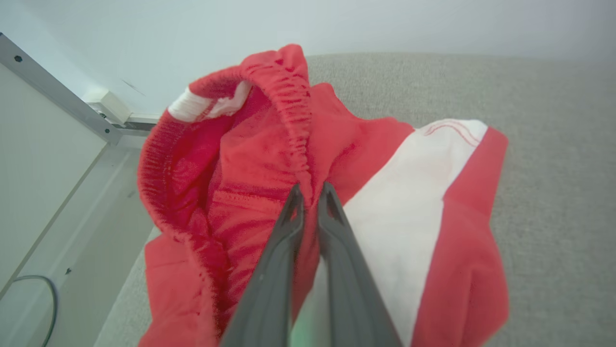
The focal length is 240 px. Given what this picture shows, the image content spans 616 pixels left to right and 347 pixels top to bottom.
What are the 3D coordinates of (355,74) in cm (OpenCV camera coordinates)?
(4.4, -10.4, 22.2)

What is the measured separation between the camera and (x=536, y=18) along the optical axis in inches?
10.83

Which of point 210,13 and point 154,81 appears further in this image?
point 154,81

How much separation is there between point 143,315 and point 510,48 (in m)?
0.501

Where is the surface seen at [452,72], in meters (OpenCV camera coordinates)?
(0.127, -0.098, 0.203)

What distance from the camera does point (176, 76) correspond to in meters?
0.495

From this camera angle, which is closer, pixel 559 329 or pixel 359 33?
pixel 559 329

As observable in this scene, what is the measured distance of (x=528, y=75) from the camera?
0.187 meters

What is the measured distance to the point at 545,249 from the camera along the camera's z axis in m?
0.114

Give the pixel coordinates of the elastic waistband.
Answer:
(288, 97)

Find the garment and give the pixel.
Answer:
(250, 159)

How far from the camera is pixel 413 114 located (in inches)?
7.09

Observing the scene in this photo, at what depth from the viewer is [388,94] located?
0.199 metres

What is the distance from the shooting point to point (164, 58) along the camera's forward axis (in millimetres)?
463

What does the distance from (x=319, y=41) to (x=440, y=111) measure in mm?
267

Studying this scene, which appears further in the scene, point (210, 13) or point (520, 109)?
point (210, 13)

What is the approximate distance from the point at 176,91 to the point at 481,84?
0.583 meters

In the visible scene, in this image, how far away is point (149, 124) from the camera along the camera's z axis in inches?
26.26

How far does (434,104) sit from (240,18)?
34.3 centimetres
